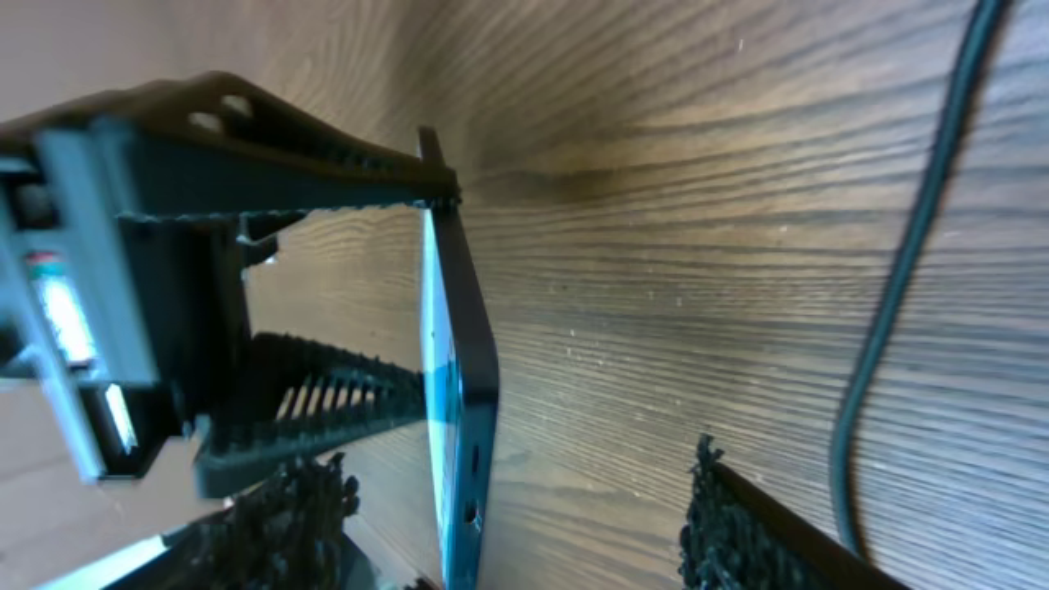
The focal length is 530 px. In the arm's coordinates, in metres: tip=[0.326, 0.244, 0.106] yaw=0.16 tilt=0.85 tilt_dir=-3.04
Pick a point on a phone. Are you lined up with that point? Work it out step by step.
Phone: at (461, 361)
Where the gripper would land if it went straight down: (802, 312)
Offset right in the picture ≈ -0.015 m
Offset up in the picture ≈ 0.021 m (measured parallel to the ground, though from here the point appears below the landing spot)
Picture right, in the arm's axes = (cos(yaw), sin(yaw)) = (cos(0.16), sin(0.16)) = (0.987, 0.159)
Picture up, in the arm's axes = (-sin(yaw), cos(yaw)) = (-0.159, 0.987)
Move = offset right × picture right + offset up × picture up = -0.015 × (0.987, 0.159) + 0.021 × (-0.159, 0.987) = (-0.018, 0.018) m
New position = tip + move = (0.326, 0.244) + (-0.018, 0.018) = (0.308, 0.262) m
Distance to move = √((-0.018)² + 0.018²) = 0.025 m
Lined up (within 0.02 m)? 0.025 ≥ 0.02, so no
